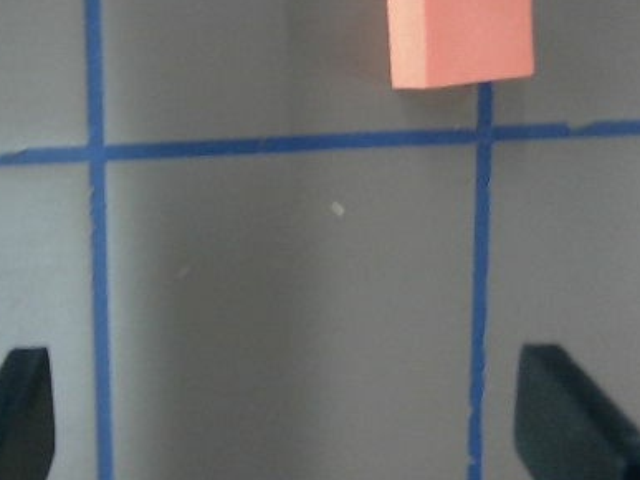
the orange block at (462, 22) left/right of gripper = right
remaining end effector advance to the orange block at (462, 22) (metres) = 0.278
